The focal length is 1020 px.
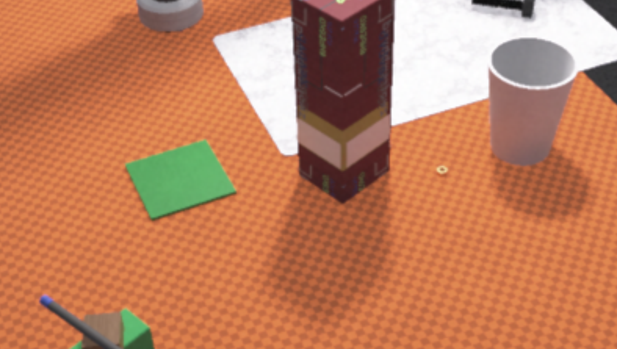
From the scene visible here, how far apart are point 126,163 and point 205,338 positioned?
0.841 feet

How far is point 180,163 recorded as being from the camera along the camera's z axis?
1081 mm

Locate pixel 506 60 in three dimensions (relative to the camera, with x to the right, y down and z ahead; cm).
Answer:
(20.6, -11.9, 105.9)

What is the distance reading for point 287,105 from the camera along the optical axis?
1153 millimetres

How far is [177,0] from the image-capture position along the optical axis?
1260 mm

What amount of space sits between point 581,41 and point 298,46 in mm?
440

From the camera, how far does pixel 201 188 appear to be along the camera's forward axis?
1.051m

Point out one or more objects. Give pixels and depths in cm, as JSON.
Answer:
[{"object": "box", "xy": [343, 80], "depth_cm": 92.9}, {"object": "block", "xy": [108, 331], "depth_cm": 78.6}, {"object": "tile", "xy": [179, 179], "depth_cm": 106.3}]

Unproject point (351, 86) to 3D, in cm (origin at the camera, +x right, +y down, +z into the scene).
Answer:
(4.0, -8.1, 94.3)

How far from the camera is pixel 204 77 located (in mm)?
1200

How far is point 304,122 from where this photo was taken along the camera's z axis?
1.009 metres

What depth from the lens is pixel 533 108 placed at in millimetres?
1006

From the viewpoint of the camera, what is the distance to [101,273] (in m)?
0.973
